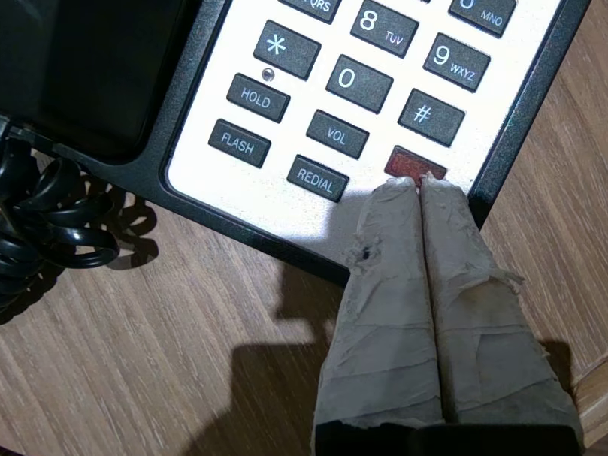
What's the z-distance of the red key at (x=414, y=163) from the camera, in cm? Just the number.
12.7
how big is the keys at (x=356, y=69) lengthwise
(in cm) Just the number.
1.5
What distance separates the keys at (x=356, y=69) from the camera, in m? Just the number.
0.122
